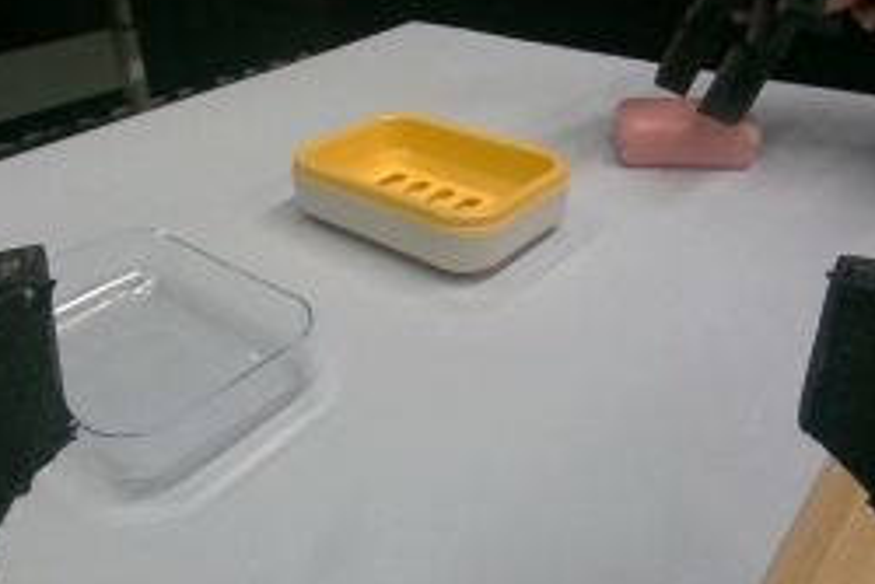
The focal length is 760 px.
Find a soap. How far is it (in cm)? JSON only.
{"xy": [666, 138], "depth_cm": 44.4}
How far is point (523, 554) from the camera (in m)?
0.227
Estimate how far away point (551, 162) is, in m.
0.385
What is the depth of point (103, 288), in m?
0.361
